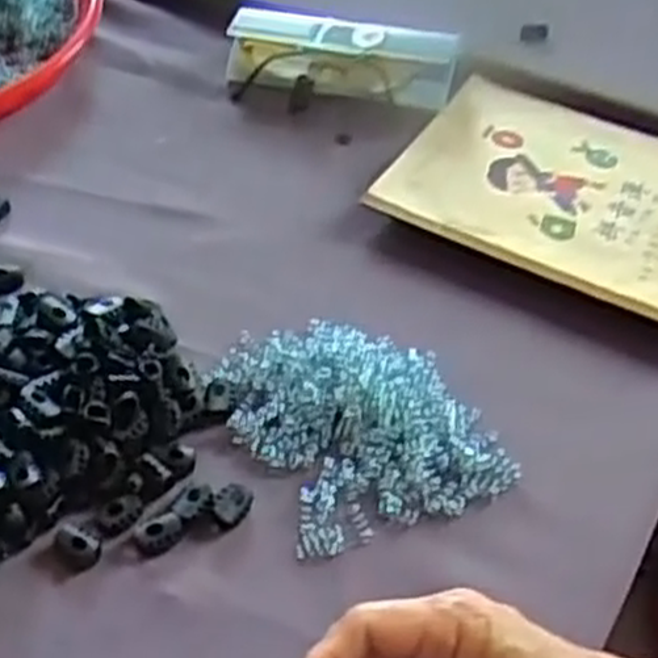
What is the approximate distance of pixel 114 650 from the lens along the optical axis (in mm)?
444

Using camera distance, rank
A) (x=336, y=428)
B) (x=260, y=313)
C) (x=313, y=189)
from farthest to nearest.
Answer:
1. (x=313, y=189)
2. (x=260, y=313)
3. (x=336, y=428)

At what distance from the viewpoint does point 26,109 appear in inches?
27.11

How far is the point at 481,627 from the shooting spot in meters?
0.39

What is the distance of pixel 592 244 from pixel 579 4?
271mm

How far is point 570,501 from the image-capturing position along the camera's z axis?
519 mm

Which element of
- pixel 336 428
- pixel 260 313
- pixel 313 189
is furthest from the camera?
pixel 313 189

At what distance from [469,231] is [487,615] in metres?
0.27

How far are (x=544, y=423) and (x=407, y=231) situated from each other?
138 mm

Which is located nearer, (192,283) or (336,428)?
(336,428)

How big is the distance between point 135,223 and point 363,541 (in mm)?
259

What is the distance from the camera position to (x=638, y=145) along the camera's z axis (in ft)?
2.19

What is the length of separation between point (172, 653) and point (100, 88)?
1.403ft

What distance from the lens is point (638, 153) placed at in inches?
26.20

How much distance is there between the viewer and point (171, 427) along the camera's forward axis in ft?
1.71

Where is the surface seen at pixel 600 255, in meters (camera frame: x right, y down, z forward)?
(0.152, -0.041, 0.611)

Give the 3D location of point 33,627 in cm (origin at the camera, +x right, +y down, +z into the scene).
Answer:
(-13.1, 13.2, 45.5)

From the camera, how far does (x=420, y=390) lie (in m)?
0.54

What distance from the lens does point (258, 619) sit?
18.10 inches

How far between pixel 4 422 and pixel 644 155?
1.353 feet

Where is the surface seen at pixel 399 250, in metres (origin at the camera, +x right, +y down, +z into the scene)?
(0.040, -0.045, 0.613)
